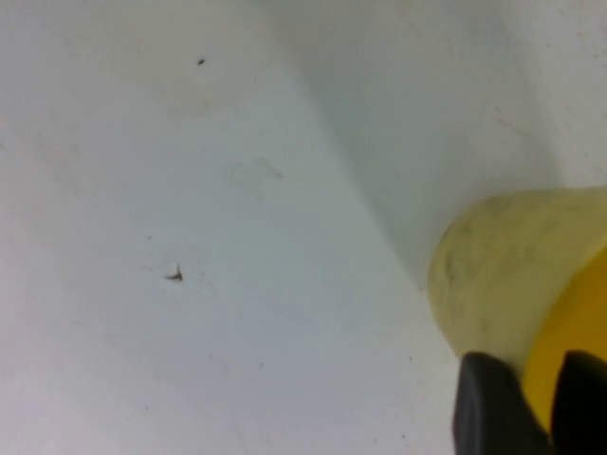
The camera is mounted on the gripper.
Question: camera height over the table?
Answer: 21.2 cm.

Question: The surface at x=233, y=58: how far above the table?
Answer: 0.0 cm.

